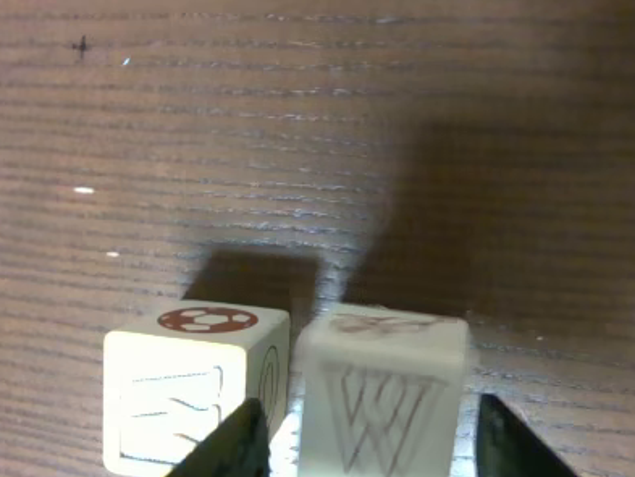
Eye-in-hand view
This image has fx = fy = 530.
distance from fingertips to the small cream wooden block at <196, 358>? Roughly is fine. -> 3 cm
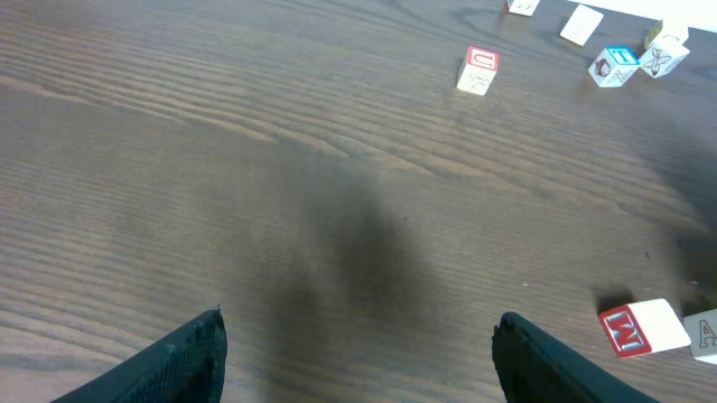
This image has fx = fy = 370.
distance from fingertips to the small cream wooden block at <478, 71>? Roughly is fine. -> 32 cm
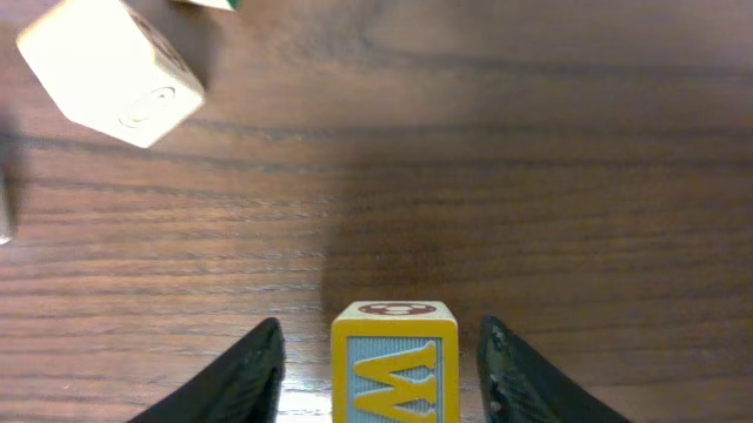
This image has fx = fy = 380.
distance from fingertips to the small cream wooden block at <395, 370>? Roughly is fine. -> 1 cm
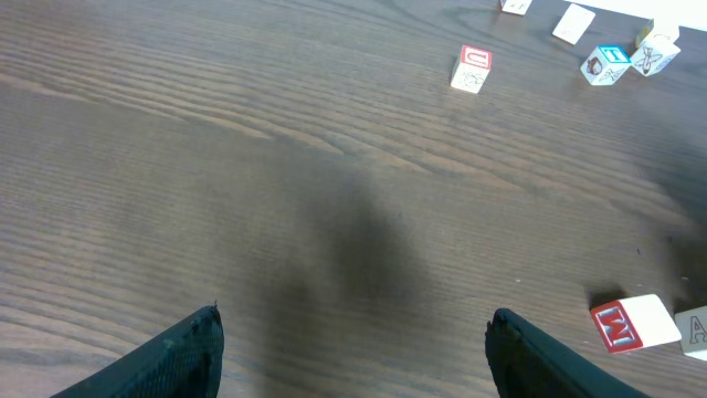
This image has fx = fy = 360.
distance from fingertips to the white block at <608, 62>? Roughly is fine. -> 43 cm
